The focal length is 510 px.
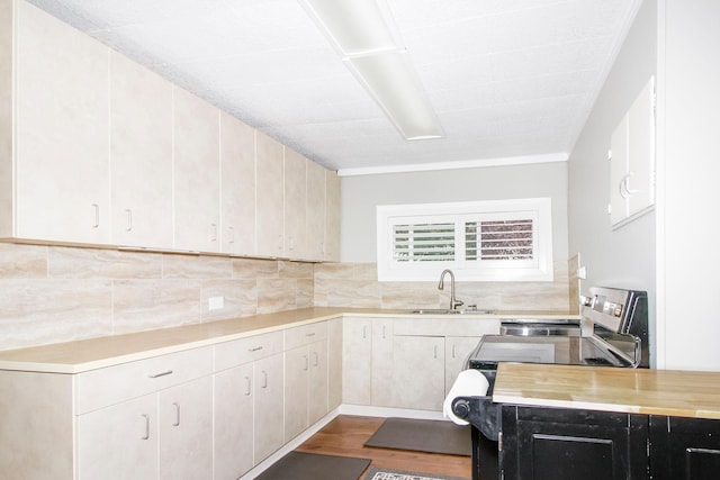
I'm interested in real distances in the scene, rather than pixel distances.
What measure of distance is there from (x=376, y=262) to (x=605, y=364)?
3.26 m

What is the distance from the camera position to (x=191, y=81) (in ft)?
9.17

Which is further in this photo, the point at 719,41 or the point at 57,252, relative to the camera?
the point at 57,252

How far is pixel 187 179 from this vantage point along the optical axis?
2.76 m

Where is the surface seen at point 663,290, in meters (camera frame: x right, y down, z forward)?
(1.01, 0.17, 1.69)

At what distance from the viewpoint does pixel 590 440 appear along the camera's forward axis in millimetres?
1282

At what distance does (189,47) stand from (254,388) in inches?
73.9

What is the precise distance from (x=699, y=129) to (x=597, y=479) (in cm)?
116

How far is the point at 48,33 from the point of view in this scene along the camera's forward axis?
77.3 inches

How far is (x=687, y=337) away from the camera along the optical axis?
1665mm

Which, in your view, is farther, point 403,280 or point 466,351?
point 403,280

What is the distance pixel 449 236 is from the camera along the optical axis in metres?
4.82

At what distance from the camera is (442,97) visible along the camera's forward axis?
304cm

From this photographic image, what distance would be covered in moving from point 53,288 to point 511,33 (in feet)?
7.86

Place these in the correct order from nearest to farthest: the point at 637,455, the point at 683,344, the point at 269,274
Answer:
the point at 637,455, the point at 683,344, the point at 269,274

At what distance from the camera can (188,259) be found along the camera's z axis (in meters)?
3.33

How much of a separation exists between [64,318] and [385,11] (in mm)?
2015

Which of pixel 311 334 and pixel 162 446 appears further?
pixel 311 334

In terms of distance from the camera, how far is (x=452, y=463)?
3.26 meters

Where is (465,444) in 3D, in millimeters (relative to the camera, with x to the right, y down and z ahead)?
(741, 1442, 3586)

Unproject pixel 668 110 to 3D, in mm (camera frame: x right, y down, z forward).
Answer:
(1033, -433, 1703)

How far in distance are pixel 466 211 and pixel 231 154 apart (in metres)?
2.41

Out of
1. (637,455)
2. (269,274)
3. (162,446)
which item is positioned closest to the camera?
(637,455)
